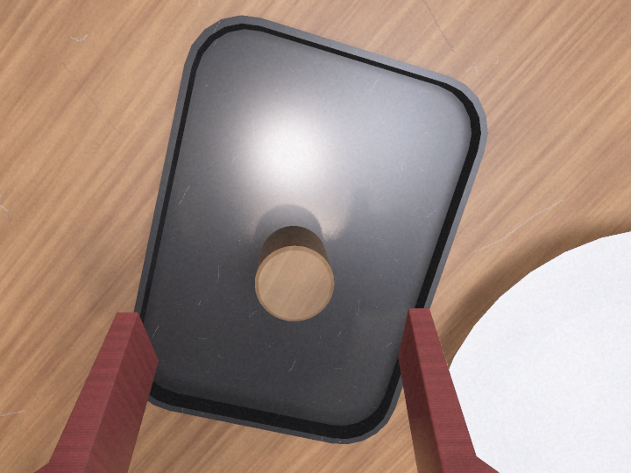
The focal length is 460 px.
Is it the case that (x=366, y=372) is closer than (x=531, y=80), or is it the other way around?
(x=531, y=80)

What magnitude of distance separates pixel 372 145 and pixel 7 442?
0.698 feet

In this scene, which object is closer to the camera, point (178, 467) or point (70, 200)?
point (70, 200)

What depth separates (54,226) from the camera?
7.43 inches

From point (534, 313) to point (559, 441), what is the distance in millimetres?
75

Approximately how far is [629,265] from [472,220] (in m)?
0.07

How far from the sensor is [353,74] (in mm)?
179

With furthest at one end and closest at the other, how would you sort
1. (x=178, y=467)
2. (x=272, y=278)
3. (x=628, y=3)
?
(x=178, y=467) > (x=628, y=3) > (x=272, y=278)

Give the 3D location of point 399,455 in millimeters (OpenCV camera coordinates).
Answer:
(41, 107, 224)

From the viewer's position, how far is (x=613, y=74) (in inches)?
7.42

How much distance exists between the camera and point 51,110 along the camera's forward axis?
17.9 centimetres

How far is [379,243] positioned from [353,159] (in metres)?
0.04

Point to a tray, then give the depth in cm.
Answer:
[321,172], 18.7 cm

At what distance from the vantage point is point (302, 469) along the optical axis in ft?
0.73

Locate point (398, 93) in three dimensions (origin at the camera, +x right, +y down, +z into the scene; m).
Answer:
(0.033, -0.057, 0.182)

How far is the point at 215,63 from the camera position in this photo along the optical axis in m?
0.17

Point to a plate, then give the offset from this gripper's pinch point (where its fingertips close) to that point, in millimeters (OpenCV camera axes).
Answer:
[554, 367], offset (122, 34, 91)

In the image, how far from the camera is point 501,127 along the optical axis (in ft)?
0.63

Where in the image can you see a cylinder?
(294,274)

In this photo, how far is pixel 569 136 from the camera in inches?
7.61
